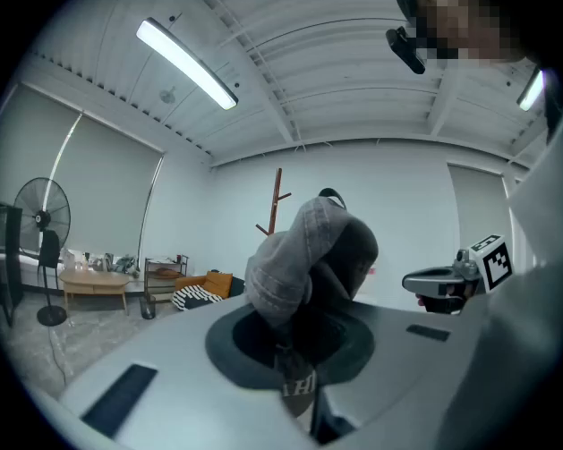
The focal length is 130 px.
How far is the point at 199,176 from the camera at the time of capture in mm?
2441

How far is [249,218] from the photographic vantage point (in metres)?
2.044

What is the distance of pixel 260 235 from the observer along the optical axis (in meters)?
1.894

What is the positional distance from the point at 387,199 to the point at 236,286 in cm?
225.7

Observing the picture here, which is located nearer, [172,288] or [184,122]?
[184,122]

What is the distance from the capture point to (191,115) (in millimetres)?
1448

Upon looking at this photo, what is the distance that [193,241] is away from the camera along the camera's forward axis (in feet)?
7.767

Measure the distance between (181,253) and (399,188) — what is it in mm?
3462

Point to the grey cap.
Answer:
(304, 254)

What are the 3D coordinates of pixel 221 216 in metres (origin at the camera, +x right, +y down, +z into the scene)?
(-1.081, -0.161, 2.321)

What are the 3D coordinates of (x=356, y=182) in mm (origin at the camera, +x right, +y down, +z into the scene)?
(915, -515, 1479)

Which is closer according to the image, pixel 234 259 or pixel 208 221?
pixel 234 259

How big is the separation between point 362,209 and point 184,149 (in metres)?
3.071

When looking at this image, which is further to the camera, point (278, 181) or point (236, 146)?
point (236, 146)

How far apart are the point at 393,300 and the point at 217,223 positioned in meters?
2.776

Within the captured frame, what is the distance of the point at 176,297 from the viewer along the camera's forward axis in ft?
4.839

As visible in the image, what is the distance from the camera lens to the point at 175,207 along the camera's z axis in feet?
6.785

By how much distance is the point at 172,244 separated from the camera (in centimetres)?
200.0
